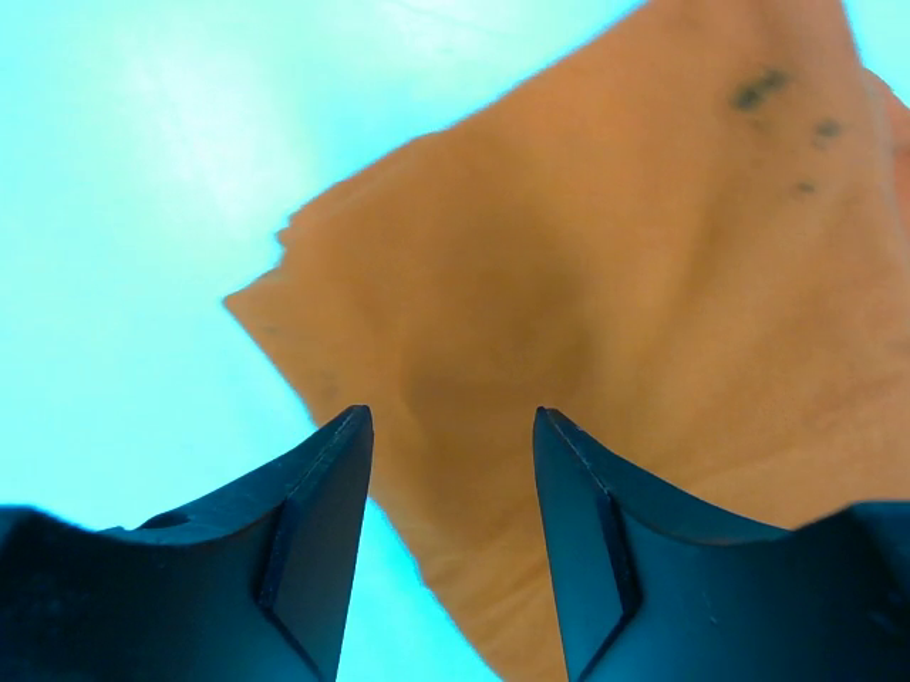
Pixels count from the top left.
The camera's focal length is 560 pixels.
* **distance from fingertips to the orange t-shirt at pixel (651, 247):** 8 centimeters
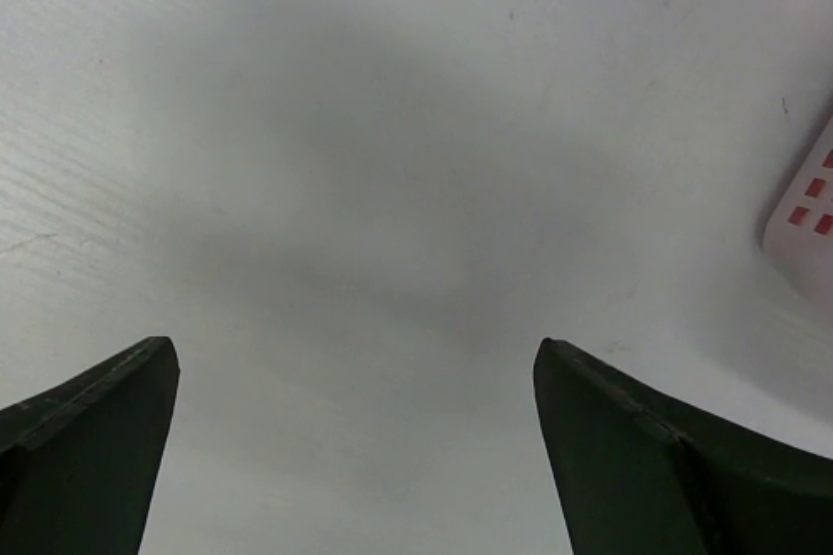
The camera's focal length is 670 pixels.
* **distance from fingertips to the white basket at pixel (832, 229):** 16 centimeters
